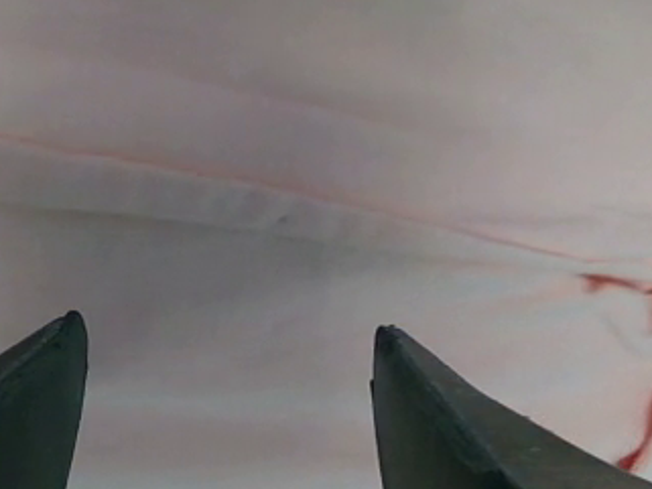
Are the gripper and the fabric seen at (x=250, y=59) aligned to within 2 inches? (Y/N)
Y

